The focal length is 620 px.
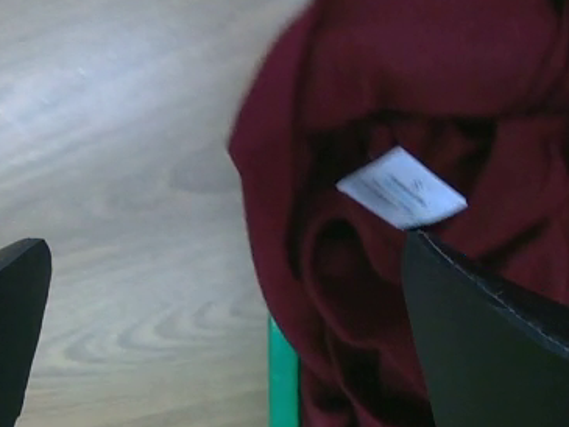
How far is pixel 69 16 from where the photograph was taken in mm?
267

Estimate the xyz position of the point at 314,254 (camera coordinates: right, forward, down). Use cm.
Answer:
(0.9, 20.5, 1.3)

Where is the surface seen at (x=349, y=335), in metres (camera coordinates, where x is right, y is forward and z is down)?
(0.020, 0.194, 0.037)

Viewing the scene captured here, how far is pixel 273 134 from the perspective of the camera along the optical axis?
201mm

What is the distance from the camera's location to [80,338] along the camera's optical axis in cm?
30.9

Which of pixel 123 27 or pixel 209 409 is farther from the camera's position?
pixel 209 409

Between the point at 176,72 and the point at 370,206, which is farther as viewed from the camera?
the point at 176,72

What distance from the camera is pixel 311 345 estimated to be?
0.22 m

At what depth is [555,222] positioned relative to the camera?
0.21 meters

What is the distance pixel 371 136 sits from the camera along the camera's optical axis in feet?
0.69

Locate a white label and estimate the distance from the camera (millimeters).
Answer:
(401, 186), 211 millimeters

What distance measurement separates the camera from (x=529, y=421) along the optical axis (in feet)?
0.29

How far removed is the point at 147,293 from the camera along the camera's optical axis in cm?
30.1

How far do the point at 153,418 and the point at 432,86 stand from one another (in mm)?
220

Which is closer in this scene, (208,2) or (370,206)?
(370,206)

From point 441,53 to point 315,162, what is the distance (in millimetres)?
55

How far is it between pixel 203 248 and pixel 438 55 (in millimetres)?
146

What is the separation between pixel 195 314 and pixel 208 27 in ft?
0.45
